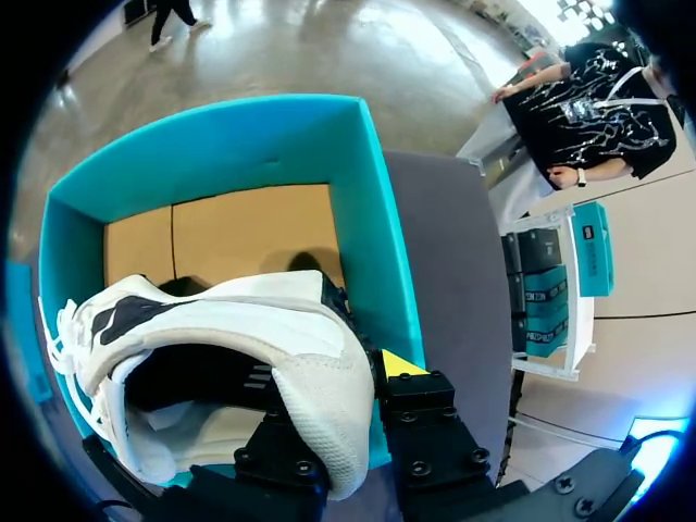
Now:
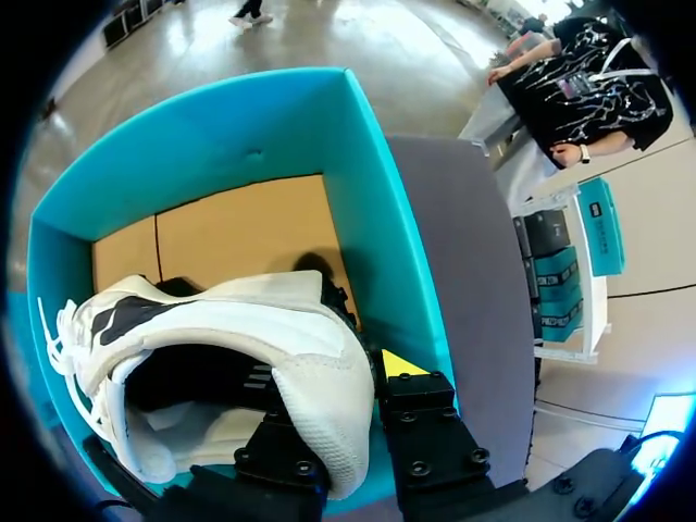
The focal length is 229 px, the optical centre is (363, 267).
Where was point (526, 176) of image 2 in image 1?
[523, 194]
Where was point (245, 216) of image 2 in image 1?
[256, 216]
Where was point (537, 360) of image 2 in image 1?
[519, 373]
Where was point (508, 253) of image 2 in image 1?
[492, 268]
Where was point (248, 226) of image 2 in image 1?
[258, 225]
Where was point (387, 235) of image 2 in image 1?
[379, 247]
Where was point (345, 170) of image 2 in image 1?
[349, 186]
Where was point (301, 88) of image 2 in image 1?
[318, 112]
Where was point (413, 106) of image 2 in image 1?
[420, 114]
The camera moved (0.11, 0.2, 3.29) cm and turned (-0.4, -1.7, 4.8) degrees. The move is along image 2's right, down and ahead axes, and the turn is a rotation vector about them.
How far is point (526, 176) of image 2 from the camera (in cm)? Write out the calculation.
In image 1: (523, 194)
Lens distortion: too large to triangulate
Estimated depth ≈ 62.2 cm
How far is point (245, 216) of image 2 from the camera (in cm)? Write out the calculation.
In image 1: (256, 216)
Lens distortion: too large to triangulate
Estimated depth ≈ 21.5 cm
